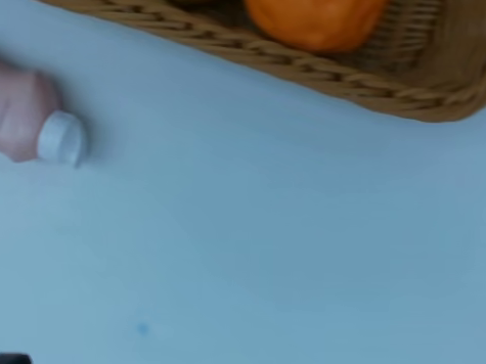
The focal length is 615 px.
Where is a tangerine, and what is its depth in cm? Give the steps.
Pixel: (316, 8)
Opposite edges: (250, 15), (381, 15)
Apparent span = 381 − 250 = 131 px
Physical span ≈ 6.2 cm
Distance from the camera = focal length × physical span ÷ apparent span = 615 × 6.2 ÷ 131 = 29.1 cm
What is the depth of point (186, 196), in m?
0.362
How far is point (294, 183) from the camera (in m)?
0.363
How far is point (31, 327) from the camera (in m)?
0.361
